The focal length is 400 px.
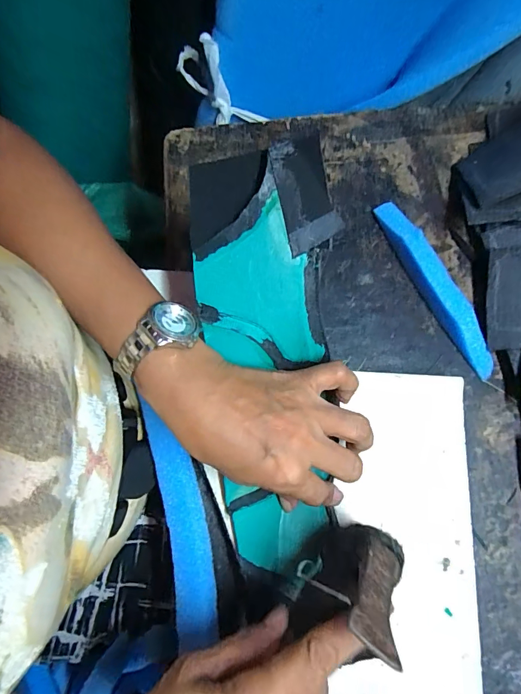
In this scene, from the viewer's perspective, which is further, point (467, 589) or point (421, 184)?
point (421, 184)

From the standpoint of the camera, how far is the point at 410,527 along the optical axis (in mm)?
294

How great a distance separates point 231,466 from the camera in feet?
0.754

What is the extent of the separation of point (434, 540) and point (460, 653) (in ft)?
0.229

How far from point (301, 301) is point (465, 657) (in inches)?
10.30

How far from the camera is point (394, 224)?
1.201 feet

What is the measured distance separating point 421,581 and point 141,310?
26.7 cm

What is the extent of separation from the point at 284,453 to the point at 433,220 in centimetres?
28.9

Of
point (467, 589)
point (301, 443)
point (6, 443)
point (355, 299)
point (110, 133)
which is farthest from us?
point (110, 133)

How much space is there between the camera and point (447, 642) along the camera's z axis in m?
0.275

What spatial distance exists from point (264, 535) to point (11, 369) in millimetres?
201

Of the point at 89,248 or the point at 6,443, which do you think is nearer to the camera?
the point at 6,443

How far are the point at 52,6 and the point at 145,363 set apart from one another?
0.623 m

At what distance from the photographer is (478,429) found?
1.098 feet

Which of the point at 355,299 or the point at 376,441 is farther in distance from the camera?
the point at 355,299

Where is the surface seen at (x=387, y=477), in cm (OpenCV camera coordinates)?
(9.6, 9.9, 30.7)

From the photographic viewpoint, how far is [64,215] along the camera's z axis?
0.825 feet

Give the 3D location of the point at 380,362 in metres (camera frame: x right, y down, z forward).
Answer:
(0.105, 0.013, 0.349)

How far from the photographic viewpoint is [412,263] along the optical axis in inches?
14.01

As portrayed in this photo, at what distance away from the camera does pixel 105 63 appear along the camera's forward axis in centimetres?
65.2

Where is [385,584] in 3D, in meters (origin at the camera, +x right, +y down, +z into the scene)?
(0.063, 0.120, 0.205)

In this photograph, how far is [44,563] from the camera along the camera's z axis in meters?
0.184

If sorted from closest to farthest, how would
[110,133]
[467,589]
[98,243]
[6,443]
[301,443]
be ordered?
[6,443], [301,443], [98,243], [467,589], [110,133]
